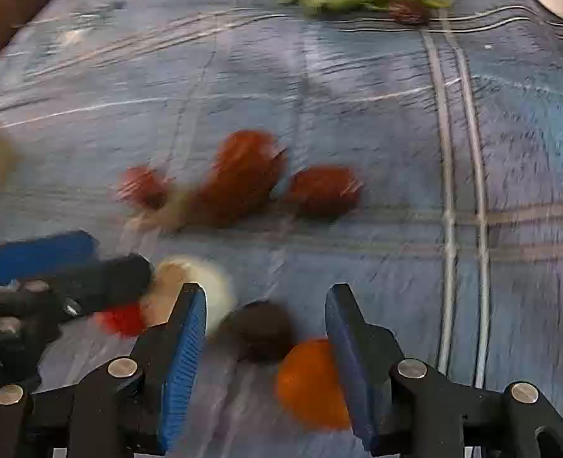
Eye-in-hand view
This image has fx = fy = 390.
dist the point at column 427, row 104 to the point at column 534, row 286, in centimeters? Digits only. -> 9.9
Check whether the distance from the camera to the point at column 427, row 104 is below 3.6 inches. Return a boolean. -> False
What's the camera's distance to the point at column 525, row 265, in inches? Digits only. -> 5.1
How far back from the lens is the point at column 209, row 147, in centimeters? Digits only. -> 20.3
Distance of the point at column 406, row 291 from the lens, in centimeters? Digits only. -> 14.1
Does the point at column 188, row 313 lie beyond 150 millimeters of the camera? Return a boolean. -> False
